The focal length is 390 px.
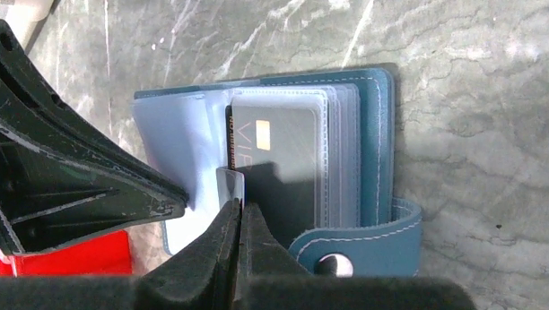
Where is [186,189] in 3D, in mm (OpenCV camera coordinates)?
(-47, 18, 203)

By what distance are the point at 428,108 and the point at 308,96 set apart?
0.036 m

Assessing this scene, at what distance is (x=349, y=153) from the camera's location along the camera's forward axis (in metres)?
0.126

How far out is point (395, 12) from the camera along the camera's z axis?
0.392ft

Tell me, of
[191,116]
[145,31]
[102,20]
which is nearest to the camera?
[191,116]

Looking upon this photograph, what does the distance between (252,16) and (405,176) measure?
0.091 metres

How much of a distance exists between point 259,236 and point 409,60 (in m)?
0.069

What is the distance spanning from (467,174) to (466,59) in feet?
0.103

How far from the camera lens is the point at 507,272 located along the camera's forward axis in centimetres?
10.7

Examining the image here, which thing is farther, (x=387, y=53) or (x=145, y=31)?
(x=145, y=31)

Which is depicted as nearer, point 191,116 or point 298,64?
point 298,64

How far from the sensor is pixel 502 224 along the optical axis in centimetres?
10.6

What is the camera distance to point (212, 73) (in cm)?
19.0

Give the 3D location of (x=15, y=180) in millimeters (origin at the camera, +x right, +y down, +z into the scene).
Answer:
(-118, 12, 170)

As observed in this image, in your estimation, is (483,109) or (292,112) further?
(292,112)

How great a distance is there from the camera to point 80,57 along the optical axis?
318mm

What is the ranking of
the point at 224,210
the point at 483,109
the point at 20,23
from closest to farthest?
the point at 483,109
the point at 224,210
the point at 20,23

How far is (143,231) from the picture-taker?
10.85 inches

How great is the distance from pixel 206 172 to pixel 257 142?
0.050m

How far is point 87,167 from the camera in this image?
6.66 inches

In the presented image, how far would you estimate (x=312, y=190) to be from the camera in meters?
0.131

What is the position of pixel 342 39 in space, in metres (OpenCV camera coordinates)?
(0.023, -0.039, 0.134)

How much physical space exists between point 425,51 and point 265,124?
0.059 meters
